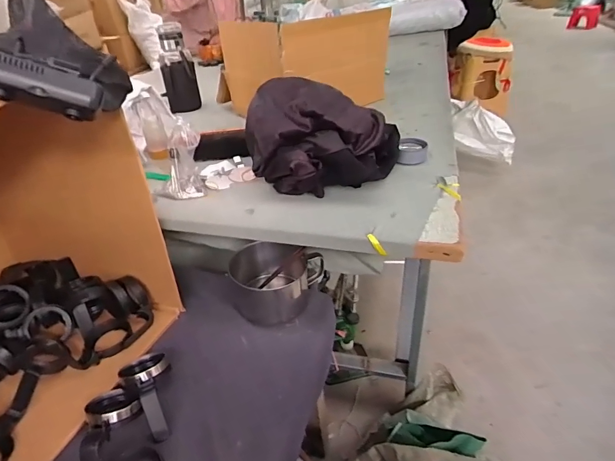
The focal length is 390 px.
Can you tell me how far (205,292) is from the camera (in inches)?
29.50

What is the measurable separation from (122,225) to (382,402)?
85.5 centimetres

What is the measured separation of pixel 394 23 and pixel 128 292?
1641 millimetres

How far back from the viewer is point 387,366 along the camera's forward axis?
0.962 m

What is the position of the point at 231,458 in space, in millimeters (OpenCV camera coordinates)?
(-96, 292, 495)

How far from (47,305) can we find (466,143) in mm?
1829

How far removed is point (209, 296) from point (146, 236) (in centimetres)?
17.9

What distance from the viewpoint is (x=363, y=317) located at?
1240 millimetres

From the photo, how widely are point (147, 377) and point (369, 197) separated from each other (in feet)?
1.444

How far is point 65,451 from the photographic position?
51.4 cm

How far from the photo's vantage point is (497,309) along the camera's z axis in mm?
1245

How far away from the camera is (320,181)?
2.081 ft

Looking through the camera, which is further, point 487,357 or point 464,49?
point 464,49

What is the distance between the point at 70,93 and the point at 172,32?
74.4cm

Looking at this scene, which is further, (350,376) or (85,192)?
(350,376)

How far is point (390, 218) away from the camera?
1.966 ft

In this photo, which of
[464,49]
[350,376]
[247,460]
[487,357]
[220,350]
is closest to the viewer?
[247,460]

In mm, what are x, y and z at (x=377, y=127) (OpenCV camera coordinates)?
(120, -177, 662)

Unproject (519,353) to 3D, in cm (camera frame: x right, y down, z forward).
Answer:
(65.2, 38.0, 119.3)

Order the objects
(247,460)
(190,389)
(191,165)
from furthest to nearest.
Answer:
(191,165), (190,389), (247,460)

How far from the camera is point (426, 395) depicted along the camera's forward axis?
0.948 m

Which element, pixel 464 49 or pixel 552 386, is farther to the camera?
pixel 464 49

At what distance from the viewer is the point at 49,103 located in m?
0.375
